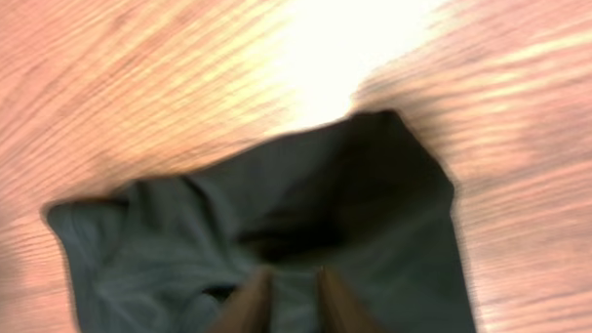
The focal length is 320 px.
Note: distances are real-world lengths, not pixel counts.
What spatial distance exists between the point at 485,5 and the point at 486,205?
122mm

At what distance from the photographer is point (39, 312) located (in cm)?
34.7

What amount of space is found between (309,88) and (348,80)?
0.087ft

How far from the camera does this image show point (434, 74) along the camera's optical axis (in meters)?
0.195

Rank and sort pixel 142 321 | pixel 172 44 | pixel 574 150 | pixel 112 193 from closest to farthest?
pixel 574 150
pixel 172 44
pixel 142 321
pixel 112 193

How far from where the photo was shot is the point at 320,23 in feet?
0.667

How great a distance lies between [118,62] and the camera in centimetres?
24.5

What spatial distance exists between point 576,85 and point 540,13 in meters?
0.046

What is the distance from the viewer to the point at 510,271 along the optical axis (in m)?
0.214

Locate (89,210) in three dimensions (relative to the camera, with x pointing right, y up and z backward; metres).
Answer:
(-0.155, -0.033, -0.234)

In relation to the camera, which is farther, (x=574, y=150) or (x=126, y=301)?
(x=126, y=301)

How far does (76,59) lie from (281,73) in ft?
0.573

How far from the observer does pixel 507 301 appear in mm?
219

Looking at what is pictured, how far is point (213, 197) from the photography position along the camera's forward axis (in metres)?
0.224

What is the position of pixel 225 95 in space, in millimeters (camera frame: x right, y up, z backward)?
(-51, 52, -231)

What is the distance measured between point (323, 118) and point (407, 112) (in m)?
0.055

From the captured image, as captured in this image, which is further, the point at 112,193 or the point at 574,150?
the point at 112,193

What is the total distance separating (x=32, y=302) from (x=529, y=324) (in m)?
0.474

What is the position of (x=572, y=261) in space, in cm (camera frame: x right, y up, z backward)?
(17.7, -6.1, -20.3)

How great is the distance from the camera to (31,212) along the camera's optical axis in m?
0.311

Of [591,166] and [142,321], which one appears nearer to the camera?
[591,166]

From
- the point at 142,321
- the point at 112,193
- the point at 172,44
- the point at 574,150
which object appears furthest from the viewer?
the point at 112,193

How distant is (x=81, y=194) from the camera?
289mm
